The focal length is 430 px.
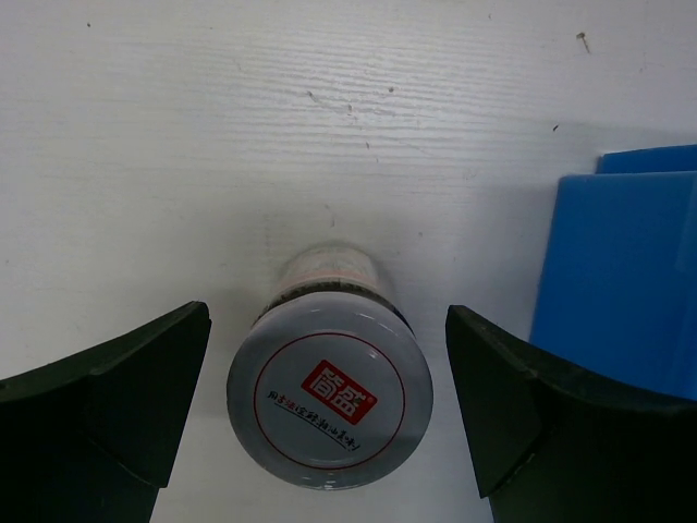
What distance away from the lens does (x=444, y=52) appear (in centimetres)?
19.3

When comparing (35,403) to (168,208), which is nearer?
(35,403)

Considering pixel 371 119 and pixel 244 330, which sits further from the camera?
pixel 244 330

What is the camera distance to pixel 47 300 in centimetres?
21.7

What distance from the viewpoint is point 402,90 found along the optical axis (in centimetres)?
19.6

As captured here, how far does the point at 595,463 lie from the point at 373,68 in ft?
0.588

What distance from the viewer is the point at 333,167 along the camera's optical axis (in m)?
0.203

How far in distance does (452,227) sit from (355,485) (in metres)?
0.127

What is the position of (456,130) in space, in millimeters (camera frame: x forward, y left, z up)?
(200, -55, 63)

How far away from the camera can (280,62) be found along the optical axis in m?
0.193

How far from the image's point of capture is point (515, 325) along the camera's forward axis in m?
0.220

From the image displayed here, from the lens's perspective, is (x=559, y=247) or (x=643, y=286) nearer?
(x=643, y=286)

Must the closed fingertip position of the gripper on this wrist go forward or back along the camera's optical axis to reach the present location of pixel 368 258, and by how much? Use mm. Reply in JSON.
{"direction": "forward", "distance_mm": 59}

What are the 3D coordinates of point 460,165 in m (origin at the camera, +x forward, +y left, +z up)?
(0.203, -0.057, 0.048)

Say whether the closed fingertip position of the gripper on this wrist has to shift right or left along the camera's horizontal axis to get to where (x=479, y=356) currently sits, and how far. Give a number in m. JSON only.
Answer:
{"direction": "right", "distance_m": 0.042}

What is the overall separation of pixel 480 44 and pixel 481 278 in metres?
0.109

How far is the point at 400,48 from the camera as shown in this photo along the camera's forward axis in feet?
0.631

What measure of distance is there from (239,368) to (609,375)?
129 mm

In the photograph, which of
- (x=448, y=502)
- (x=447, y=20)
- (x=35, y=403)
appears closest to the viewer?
(x=35, y=403)

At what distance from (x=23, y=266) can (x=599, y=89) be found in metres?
0.292

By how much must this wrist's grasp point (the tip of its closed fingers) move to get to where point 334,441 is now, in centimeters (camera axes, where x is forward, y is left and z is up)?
(-2.2, -0.4, -3.6)

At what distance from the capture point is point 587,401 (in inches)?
2.58

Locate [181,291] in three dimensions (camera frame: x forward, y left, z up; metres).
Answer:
(0.216, 0.080, -0.013)

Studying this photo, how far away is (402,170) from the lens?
8.01 inches

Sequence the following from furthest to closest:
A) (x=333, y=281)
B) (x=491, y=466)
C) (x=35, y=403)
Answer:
1. (x=333, y=281)
2. (x=491, y=466)
3. (x=35, y=403)

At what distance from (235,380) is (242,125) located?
125 millimetres

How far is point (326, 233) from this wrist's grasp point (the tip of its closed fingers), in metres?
0.069
